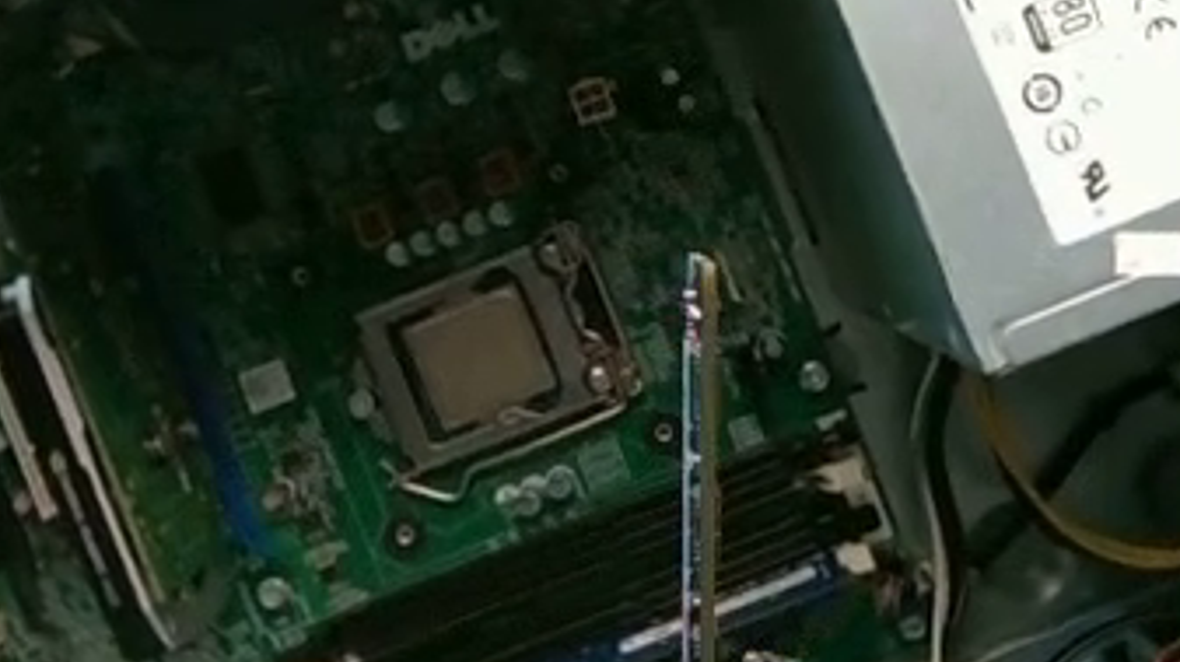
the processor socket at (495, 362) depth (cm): 36.8
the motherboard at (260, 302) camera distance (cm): 37.4
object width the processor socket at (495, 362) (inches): 2.6
